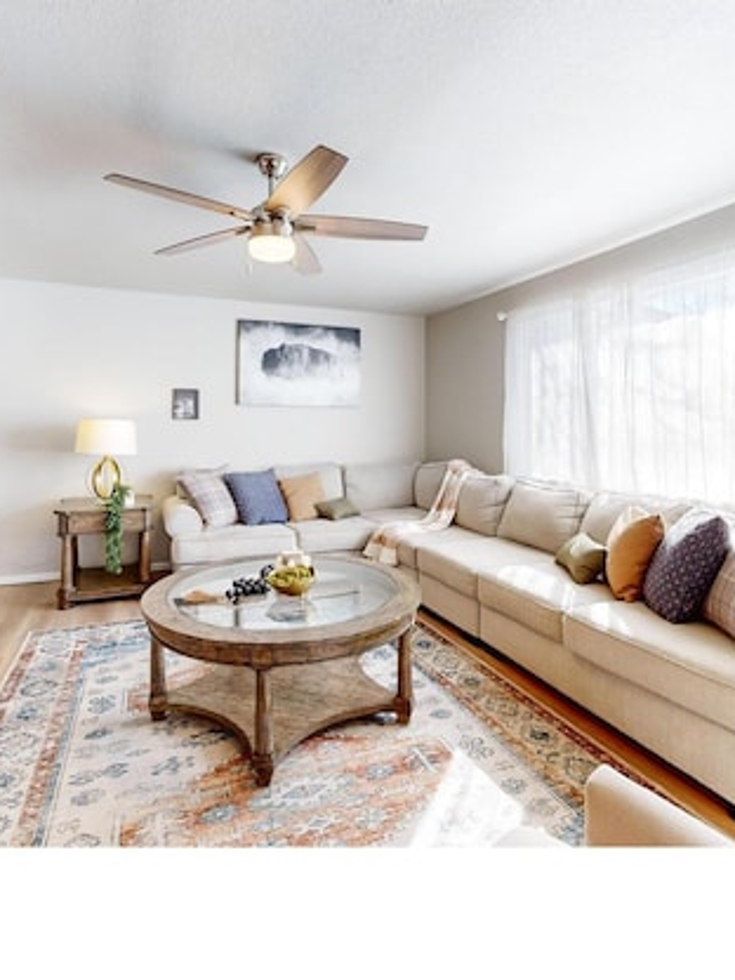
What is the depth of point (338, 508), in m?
4.492
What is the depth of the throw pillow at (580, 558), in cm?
266.6
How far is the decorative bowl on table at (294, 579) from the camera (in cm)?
236.3
